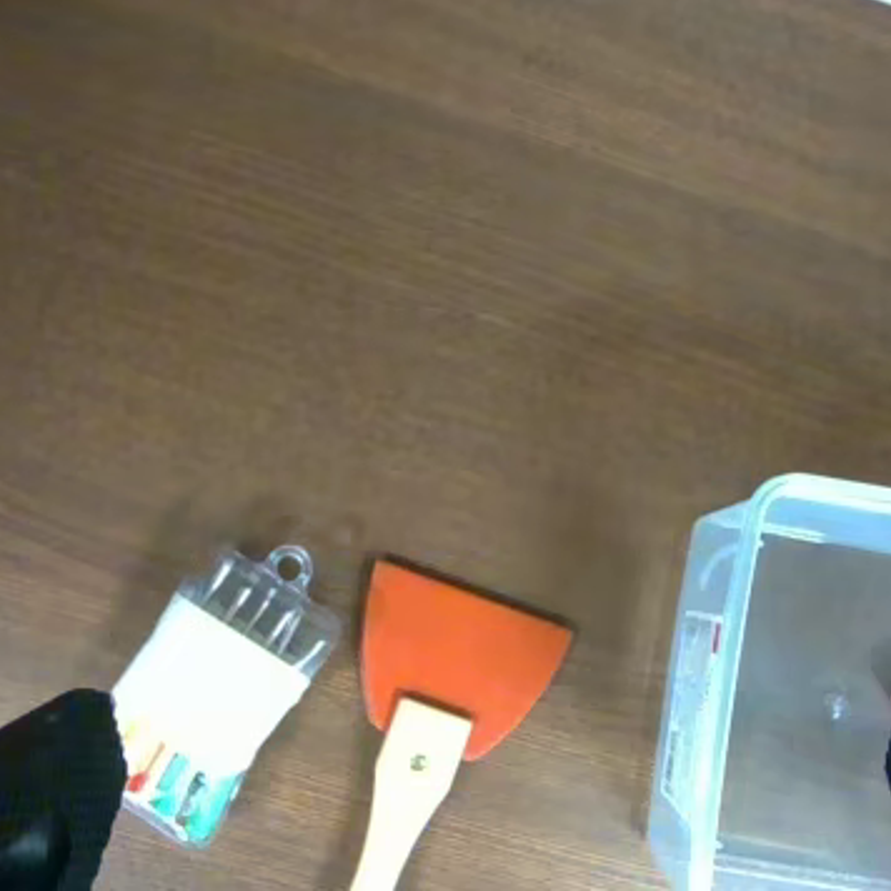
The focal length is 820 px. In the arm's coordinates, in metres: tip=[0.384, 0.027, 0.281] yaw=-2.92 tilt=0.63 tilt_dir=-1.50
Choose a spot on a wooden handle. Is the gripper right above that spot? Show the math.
Wooden handle: at (424, 744)
Going straight down, the gripper lands at: (440, 616)
Error right in the image ≈ -0.006 m
Error up in the image ≈ -0.054 m
Image right, in the arm's axes = (cos(yaw), sin(yaw)) = (cos(-2.92), sin(-2.92)) = (-0.976, -0.220)
Image up, in the arm's axes = (-sin(yaw), cos(yaw)) = (0.220, -0.976)
Move = error right · image right + error up · image up = -0.006 · (-0.976, -0.220) + (-0.054) · (0.220, -0.976) = (-0.006, 0.054) m
Target = tip + move = (0.384, 0.027) + (-0.006, 0.054) = (0.378, 0.081) m
Distance to move = √((-0.006)² + 0.054²) = 0.054 m
Lined up (within 0.02 m)? 0.054 ≥ 0.02, so no
